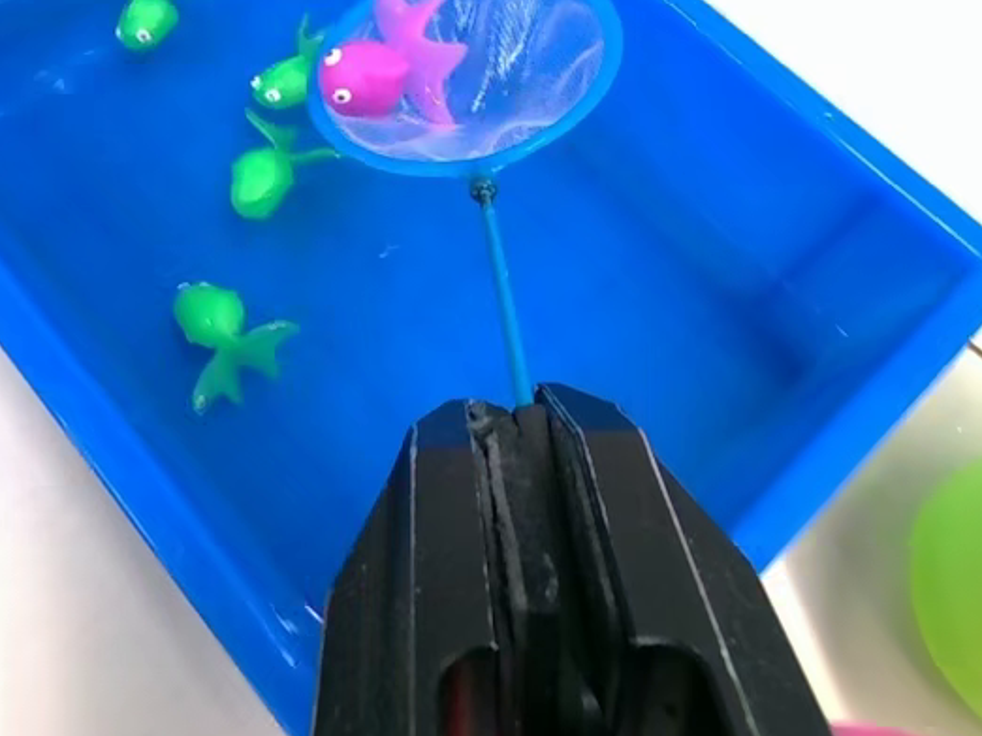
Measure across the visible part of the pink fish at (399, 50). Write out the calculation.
Physical span ≈ 2.7 cm
Edge pixels: (349, 41), (460, 62)
Span in pixels = √((460 - 349)² + (62 - 41)²) = 113 px
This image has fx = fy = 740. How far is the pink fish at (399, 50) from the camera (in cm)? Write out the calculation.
Depth = focal length × physical span / span in pixels = 740 × 2.7 / 113 = 17.7 cm
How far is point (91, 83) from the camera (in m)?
0.238
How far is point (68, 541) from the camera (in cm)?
19.9
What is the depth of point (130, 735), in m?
0.184
